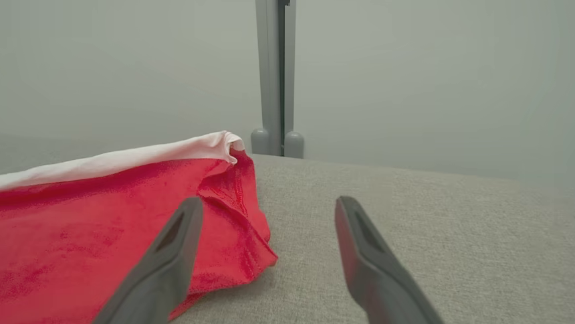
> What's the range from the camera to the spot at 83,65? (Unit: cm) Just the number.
68.3
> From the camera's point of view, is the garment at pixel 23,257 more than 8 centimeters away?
yes
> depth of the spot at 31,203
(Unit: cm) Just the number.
22.8
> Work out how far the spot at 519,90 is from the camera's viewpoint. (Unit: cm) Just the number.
55.4
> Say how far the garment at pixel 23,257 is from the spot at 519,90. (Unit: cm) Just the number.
66.8
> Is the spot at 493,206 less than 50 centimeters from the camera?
yes
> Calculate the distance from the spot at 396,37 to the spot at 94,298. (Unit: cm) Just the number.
54.3
